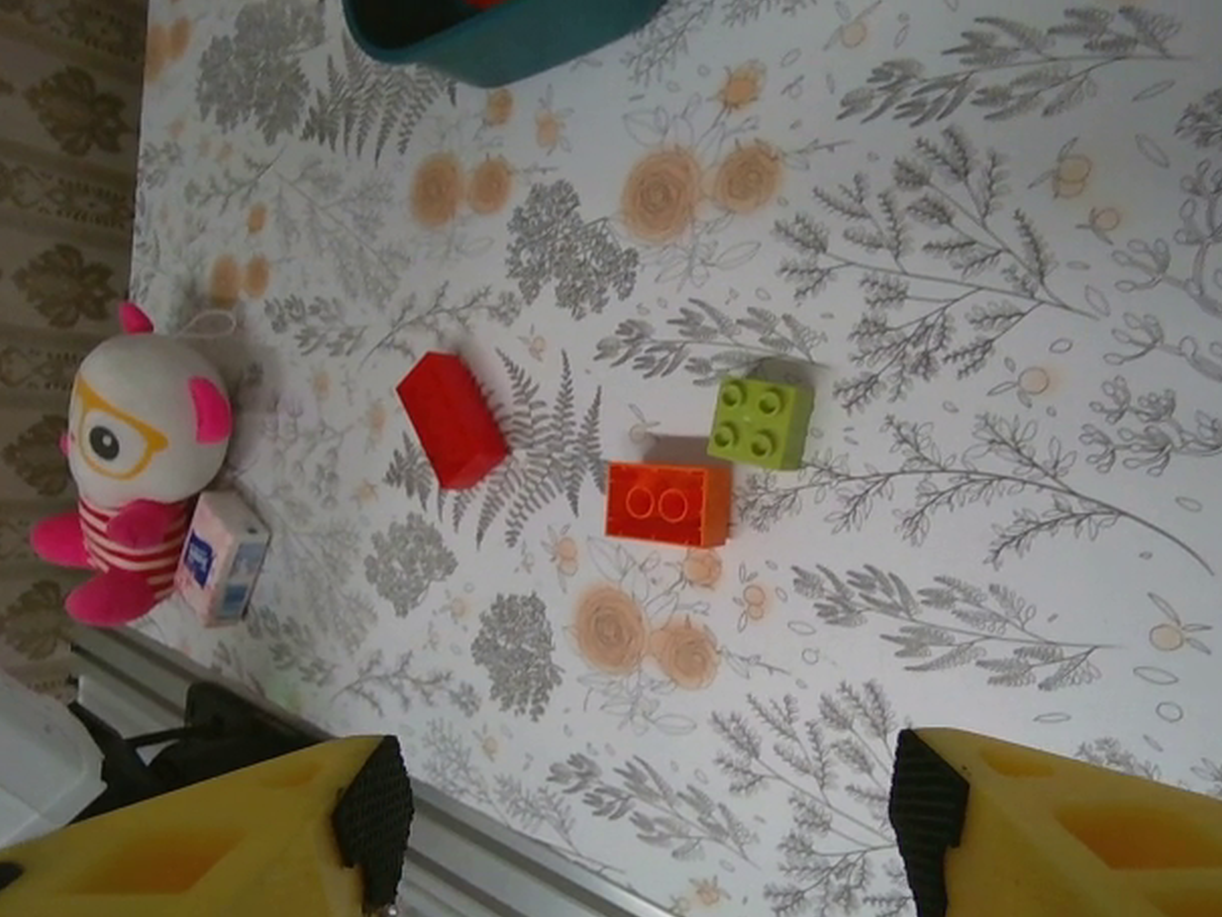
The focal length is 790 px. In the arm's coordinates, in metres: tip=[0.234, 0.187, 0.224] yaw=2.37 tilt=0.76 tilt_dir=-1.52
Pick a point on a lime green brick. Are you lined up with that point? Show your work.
Lime green brick: at (760, 423)
Going straight down, the gripper lands at: (1000, 594)
Offset right in the image ≈ -0.078 m
Offset up in the image ≈ 0.062 m
Image right, in the arm's axes = (cos(yaw), sin(yaw)) = (cos(2.37), sin(2.37)) = (-0.717, 0.697)
Image up, in the arm's axes = (-sin(yaw), cos(yaw)) = (-0.697, -0.717)
Move = offset right * image right + offset up * image up = -0.078 * (-0.717, 0.697) + 0.062 * (-0.697, -0.717) = (0.013, -0.099) m
New position = tip + move = (0.234, 0.187) + (0.013, -0.099) = (0.247, 0.088) m
Distance to move = sqrt(0.013^2 + (-0.099)^2) = 0.100 m
Lined up (within 0.02 m)? 0.100 >= 0.02, so no
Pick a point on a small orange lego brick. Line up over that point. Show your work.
Small orange lego brick: at (661, 503)
Going straight down, the gripper lands at: (1000, 594)
Offset right in the image ≈ -0.123 m
Offset up in the image ≈ 0.033 m
Image right, in the arm's axes = (cos(yaw), sin(yaw)) = (cos(2.37), sin(2.37)) = (-0.717, 0.697)
Image up, in the arm's axes = (-sin(yaw), cos(yaw)) = (-0.697, -0.717)
Move = offset right * image right + offset up * image up = -0.123 * (-0.717, 0.697) + 0.033 * (-0.697, -0.717) = (0.065, -0.109) m
New position = tip + move = (0.234, 0.187) + (0.065, -0.109) = (0.299, 0.078) m
Distance to move = sqrt(0.065^2 + (-0.109)^2) = 0.127 m
Lined up already (within 0.02 m)? 0.127 >= 0.02, so no
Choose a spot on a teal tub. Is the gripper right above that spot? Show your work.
Teal tub: at (548, 25)
Going straight down, the gripper lands at: (1000, 594)
Offset right in the image ≈ -0.157 m
Offset up in the image ≈ 0.233 m
Image right, in the arm's axes = (cos(yaw), sin(yaw)) = (cos(2.37), sin(2.37)) = (-0.717, 0.697)
Image up, in the arm's axes = (-sin(yaw), cos(yaw)) = (-0.697, -0.717)
Move = offset right * image right + offset up * image up = -0.157 * (-0.717, 0.697) + 0.233 * (-0.697, -0.717) = (-0.050, -0.276) m
New position = tip + move = (0.234, 0.187) + (-0.050, -0.276) = (0.184, -0.089) m
Distance to move = sqrt((-0.050)^2 + (-0.276)^2) = 0.280 m
Lined up (within 0.02 m)? 0.280 >= 0.02, so no
